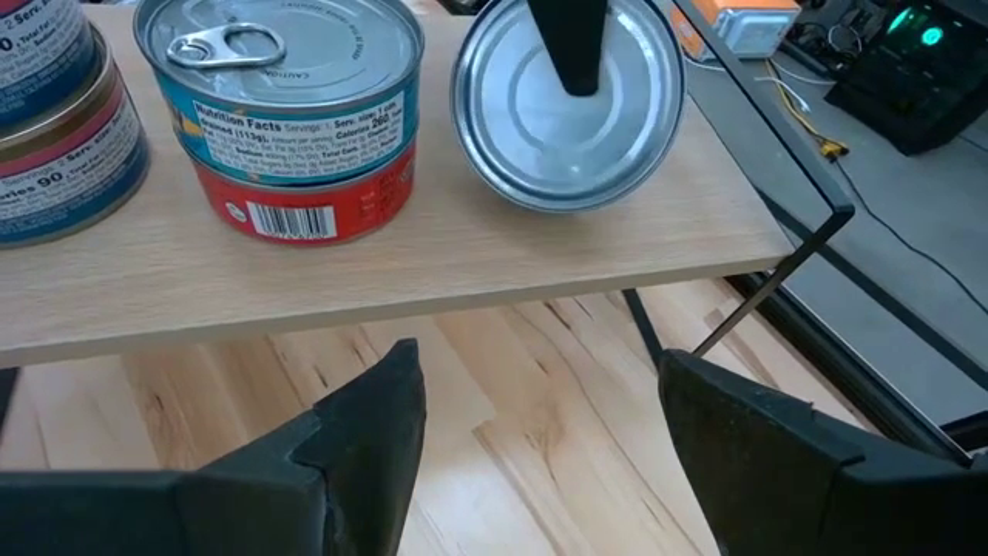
> Trimming one side off the image so that the silver pull-tab lid is cut out, which side goes, the right or left? Format: JSON
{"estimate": "left"}
> If the silver pull-tab lid is pushed straight away from the silver-topped can located at [564, 152], which way does the silver pull-tab lid slide in the image, left or right? Format: JSON
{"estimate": "left"}
> Seen from the wrist camera, if the blue-label can located at [73, 161] were carried over to a box held by the gripper, which way would the blue-label can located at [73, 161] move, right or left? Format: JSON
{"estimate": "right"}
> Scrolling through this picture from its lower end, which of the blue-label can located at [73, 161] or the silver pull-tab lid do you come across first? Format: JSON
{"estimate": "the blue-label can"}
> If you covered the left half of this photo with your hand, would most of the red-labelled tin located at [317, 215] still be visible? Format: JSON
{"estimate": "no"}
> If the red-labelled tin located at [317, 215] were nudged away from the picture's centre line, which way would it travel, left or right? Format: JSON
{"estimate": "left"}
